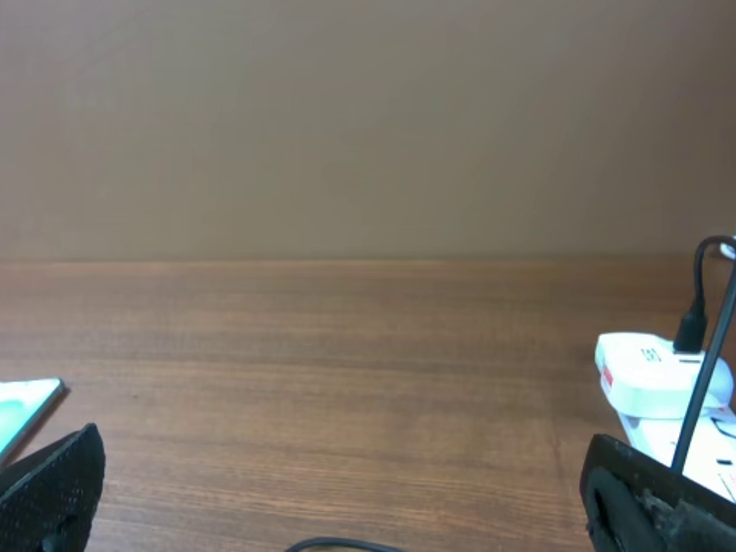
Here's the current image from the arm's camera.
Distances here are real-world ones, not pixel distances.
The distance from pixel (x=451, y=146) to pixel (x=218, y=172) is 28.5 centimeters.
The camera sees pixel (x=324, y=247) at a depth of 64.2 centimeters.
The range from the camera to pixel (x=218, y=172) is 61.3 centimeters.
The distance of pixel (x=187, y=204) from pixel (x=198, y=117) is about 11.5 centimeters.
